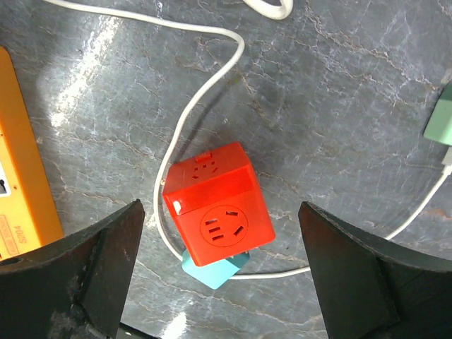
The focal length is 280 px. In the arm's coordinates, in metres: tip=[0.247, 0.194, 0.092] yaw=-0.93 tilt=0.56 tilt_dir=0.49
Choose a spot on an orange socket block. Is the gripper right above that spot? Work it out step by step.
Orange socket block: at (214, 199)
Where the gripper would land: (217, 192)
Error right in the picture ≈ -0.002 m
Error up in the picture ≈ -0.005 m
Picture right, in the arm's axes = (cos(yaw), sin(yaw)) = (cos(-0.93), sin(-0.93)) = (0.598, -0.802)
Picture up, in the arm's axes = (-sin(yaw), cos(yaw)) = (0.802, 0.598)
Move = error right * picture right + error up * picture up = -0.002 * (0.598, -0.802) + (-0.005) * (0.802, 0.598) = (-0.005, -0.001) m
Goal = tip + move = (0.247, 0.194) + (-0.005, -0.001) = (0.242, 0.193) m
Length of the move = sqrt((-0.005)^2 + (-0.001)^2) = 0.005 m
Lined up (within 0.02 m)? 0.005 < 0.02, so yes
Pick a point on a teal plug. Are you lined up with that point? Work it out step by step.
Teal plug: at (215, 273)
Where the gripper would land: (217, 192)
Error right in the picture ≈ -0.001 m
Error up in the picture ≈ -0.088 m
Picture right, in the arm's axes = (cos(yaw), sin(yaw)) = (cos(-0.93), sin(-0.93)) = (0.598, -0.802)
Picture up, in the arm's axes = (-sin(yaw), cos(yaw)) = (0.802, 0.598)
Move = error right * picture right + error up * picture up = -0.001 * (0.598, -0.802) + (-0.088) * (0.802, 0.598) = (-0.071, -0.052) m
Goal = tip + move = (0.247, 0.194) + (-0.071, -0.052) = (0.176, 0.142) m
Length of the move = sqrt((-0.071)^2 + (-0.052)^2) = 0.088 m
Lined up (within 0.02 m)? 0.088 >= 0.02, so no
